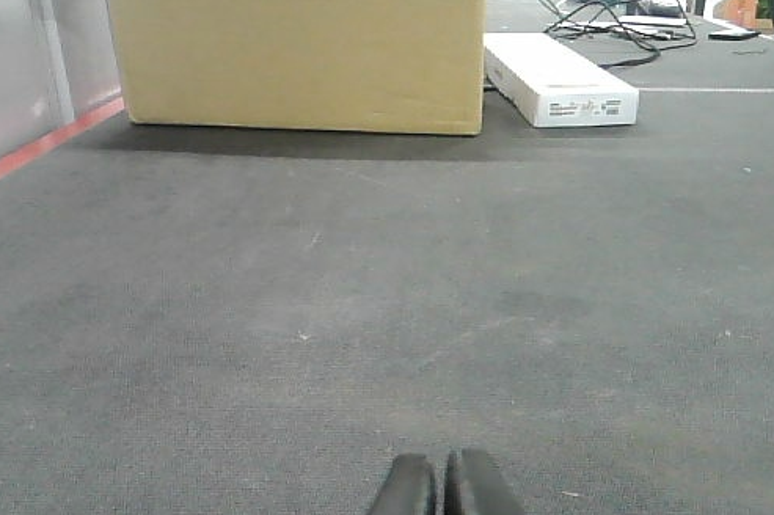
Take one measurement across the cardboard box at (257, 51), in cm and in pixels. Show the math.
Real size ≈ 44.5 cm
Opposite edges: (116, 51), (481, 51)
Apparent size = 481 − 116 = 365 px
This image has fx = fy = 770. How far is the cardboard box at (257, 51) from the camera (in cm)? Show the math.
Distance from the camera = focal length × real size ÷ apparent size = 770 × 44.5 ÷ 365 = 93.9 cm
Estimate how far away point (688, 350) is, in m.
0.493
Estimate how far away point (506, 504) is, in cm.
10.1
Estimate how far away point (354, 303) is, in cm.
54.9
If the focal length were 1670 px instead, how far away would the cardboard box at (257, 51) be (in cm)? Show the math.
Distance from the camera = focal length × real size ÷ apparent size = 1670 × 44.5 ÷ 365 = 203.6 cm
